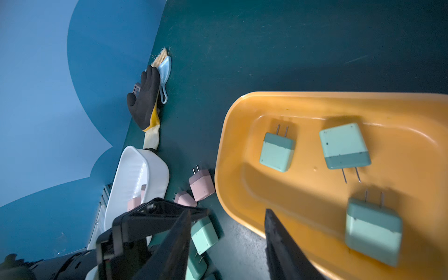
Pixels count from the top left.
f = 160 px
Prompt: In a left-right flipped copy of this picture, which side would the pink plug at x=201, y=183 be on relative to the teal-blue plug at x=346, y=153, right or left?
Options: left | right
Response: right

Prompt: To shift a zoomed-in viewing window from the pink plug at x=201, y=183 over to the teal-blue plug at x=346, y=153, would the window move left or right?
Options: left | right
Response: right

